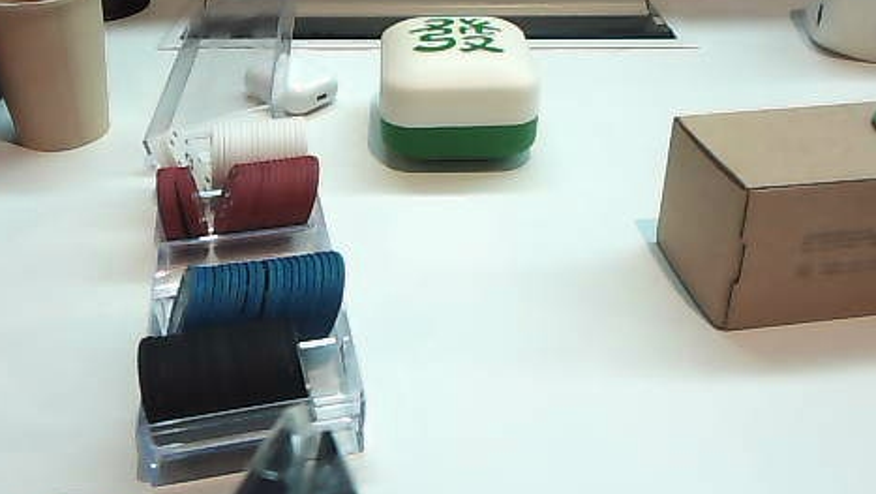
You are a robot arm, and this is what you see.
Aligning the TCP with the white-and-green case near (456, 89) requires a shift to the right.
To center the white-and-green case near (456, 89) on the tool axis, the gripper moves 0.044 meters right and 0.119 meters down.
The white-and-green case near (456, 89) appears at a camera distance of 0.443 meters.
